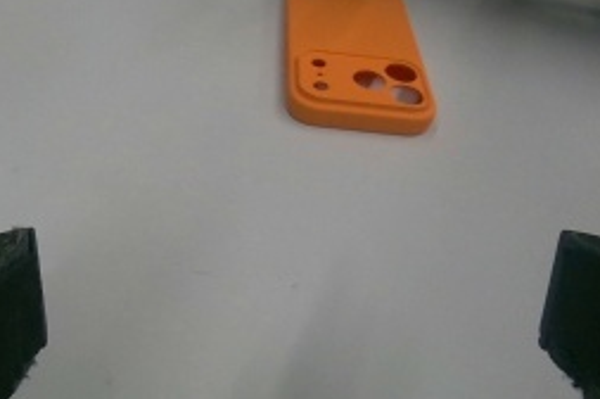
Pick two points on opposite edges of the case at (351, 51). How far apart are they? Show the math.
Physical size ≈ 7.5 cm
Endpoints: (285, 51), (418, 51)
Size in the image = 418 - 285 = 133 px
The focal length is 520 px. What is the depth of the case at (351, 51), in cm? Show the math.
Distance = focal length * physical size / size in the image = 520 * 7.5 / 133 = 29.3 cm
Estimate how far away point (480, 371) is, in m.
0.178
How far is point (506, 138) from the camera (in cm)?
26.5
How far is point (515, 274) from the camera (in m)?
0.208
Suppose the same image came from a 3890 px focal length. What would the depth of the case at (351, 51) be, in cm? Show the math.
Distance = focal length * physical size / size in the image = 3890 * 7.5 / 133 = 219.4 cm
